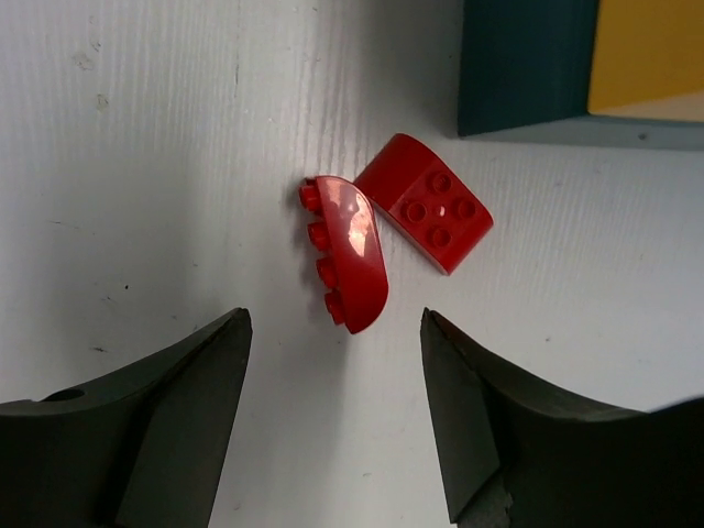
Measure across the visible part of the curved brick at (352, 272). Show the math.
Physical size: about 6.0 cm
Edge pixels: (330, 176), (366, 327)
Size in the image = sqrt((366 - 330)^2 + (327 - 176)^2) = 155 px
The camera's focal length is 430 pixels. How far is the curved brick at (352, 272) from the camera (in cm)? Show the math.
Distance = focal length * physical size / size in the image = 430 * 6.0 / 155 = 16.6 cm
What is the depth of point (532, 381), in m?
0.09
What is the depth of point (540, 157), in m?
0.21
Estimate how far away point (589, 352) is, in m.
0.24
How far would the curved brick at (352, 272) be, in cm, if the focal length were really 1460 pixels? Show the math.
Distance = focal length * physical size / size in the image = 1460 * 6.0 / 155 = 56.5 cm
